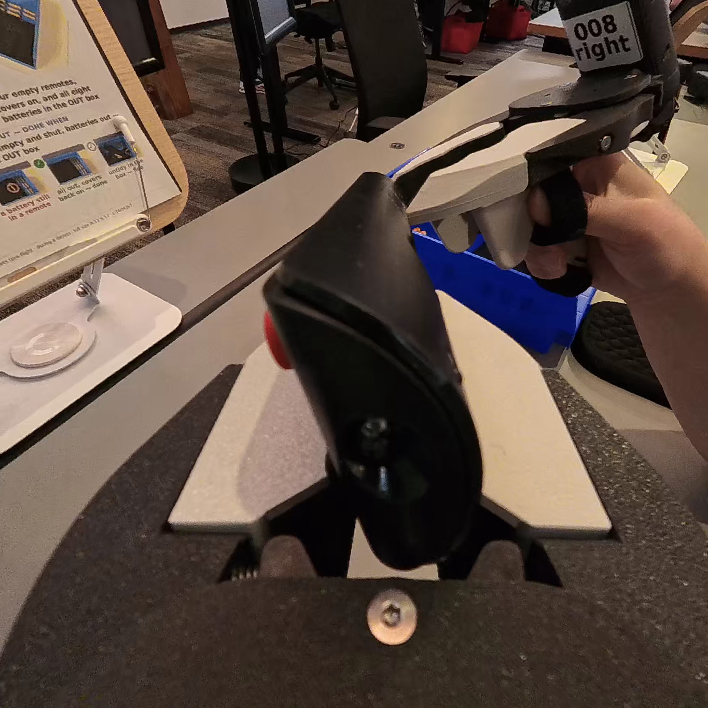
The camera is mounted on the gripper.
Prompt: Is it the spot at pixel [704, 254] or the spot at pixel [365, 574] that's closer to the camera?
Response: The spot at pixel [704, 254].

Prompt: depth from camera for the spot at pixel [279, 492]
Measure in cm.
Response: I'd estimate 7.1cm.

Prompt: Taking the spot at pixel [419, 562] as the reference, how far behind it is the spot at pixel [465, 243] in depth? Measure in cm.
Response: 17.3cm behind.

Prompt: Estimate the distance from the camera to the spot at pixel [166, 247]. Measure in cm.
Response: Roughly 61.3cm.

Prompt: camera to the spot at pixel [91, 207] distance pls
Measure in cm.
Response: Roughly 37.4cm from the viewpoint.

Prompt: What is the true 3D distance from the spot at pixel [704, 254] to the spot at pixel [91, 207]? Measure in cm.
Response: It comes to 45.5cm.

